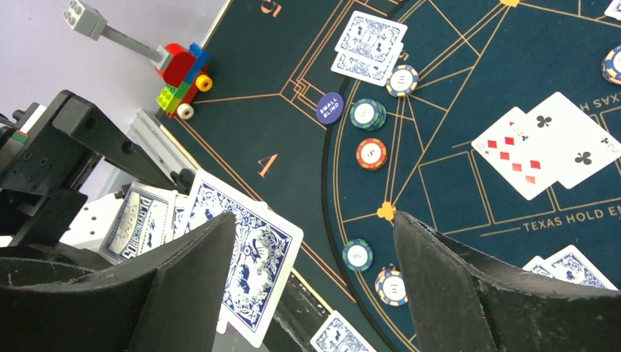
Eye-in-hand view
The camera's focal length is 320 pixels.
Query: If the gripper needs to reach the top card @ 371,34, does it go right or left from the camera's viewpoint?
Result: right
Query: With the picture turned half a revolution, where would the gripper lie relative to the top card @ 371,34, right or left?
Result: right
